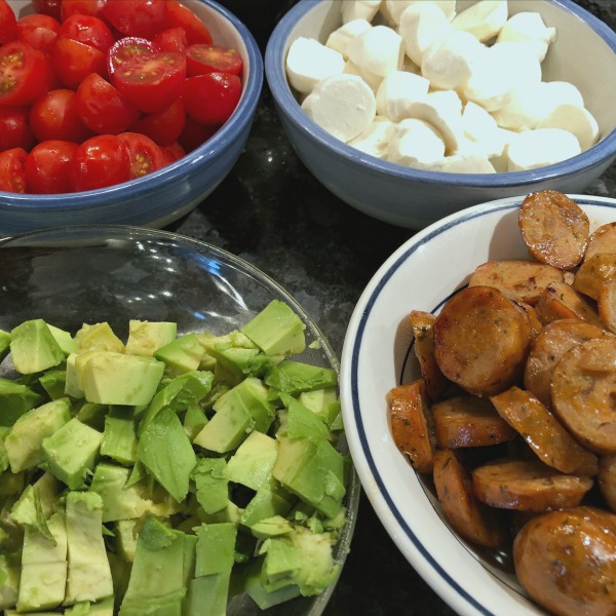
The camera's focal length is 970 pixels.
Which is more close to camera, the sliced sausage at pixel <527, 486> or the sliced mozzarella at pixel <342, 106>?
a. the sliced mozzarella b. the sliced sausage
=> b.
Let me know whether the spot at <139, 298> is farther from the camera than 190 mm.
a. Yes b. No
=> a.
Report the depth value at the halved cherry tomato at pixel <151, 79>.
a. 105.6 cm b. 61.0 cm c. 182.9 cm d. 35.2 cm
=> d.
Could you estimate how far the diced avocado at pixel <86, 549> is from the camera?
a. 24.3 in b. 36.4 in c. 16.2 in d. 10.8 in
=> d.
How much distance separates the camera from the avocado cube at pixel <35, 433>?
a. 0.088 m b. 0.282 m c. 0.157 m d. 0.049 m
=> b.
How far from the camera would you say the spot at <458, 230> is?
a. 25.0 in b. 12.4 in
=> b.
